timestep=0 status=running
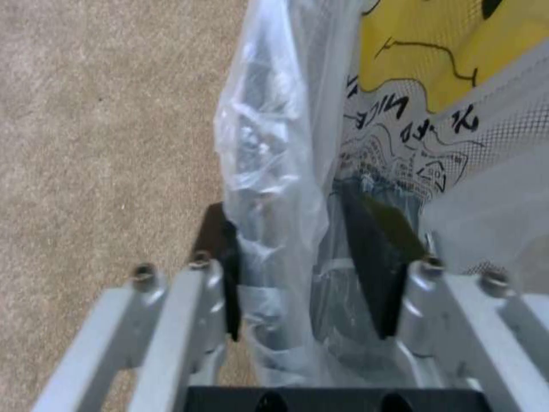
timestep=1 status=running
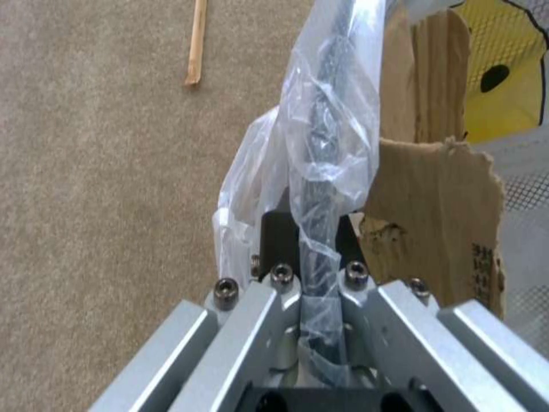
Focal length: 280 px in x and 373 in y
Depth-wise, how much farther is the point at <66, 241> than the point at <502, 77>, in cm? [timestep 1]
Approx. 19.1 centimeters.

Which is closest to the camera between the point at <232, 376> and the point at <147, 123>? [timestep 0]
The point at <232, 376>.

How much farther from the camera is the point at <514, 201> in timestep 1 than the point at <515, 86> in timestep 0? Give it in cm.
3.7 centimeters.

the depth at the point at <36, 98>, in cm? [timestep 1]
Approx. 40.8 centimeters.

